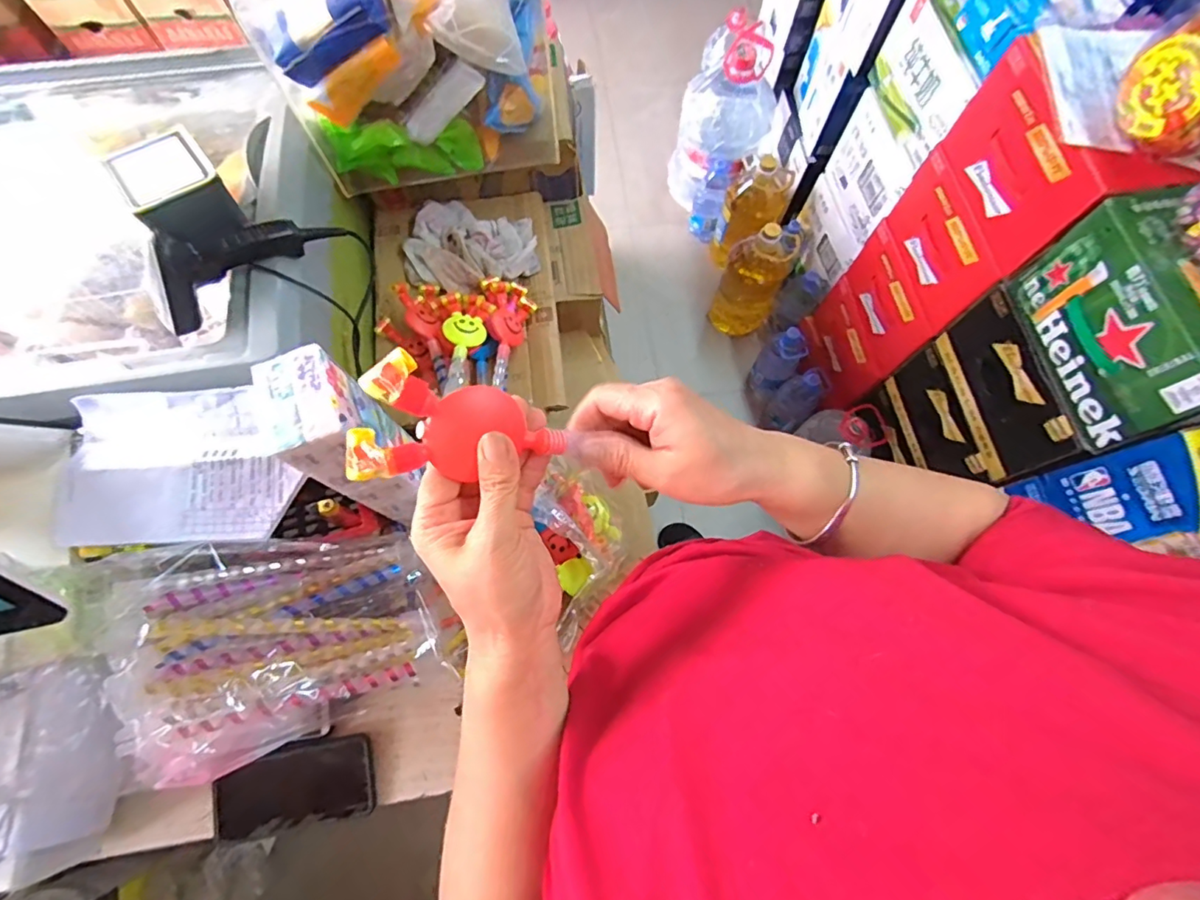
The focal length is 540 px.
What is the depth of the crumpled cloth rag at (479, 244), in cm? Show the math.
Endpoints: (405, 239), (540, 270)
Physical span ~ 20.7 cm
Span in the image = sqrt((540 - 405)**2 + (270 - 239)**2) = 139 px
Depth = focal length * physical span / span in the image = 540 * 20.7 / 139 = 80.4 cm
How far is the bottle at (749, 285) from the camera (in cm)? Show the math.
Endpoints: (792, 220), (733, 337)
Physical span ~ 34.6 cm
Span in the image = sqrt((792 - 733)**2 + (337 - 220)**2) = 131 px
Depth = focal length * physical span / span in the image = 540 * 34.6 / 131 = 142.6 cm
